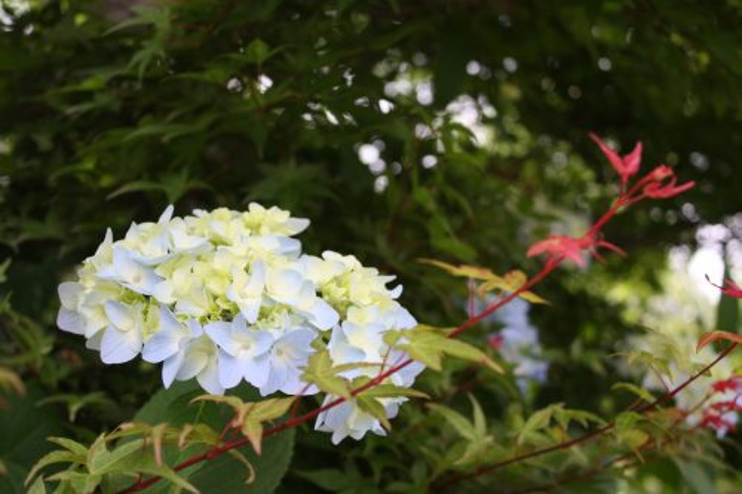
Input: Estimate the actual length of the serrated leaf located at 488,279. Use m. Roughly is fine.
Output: 0.05 m
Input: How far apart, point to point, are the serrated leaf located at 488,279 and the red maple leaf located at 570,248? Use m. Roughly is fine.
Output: 0.04 m
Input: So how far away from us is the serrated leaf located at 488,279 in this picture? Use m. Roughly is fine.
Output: 0.61 m
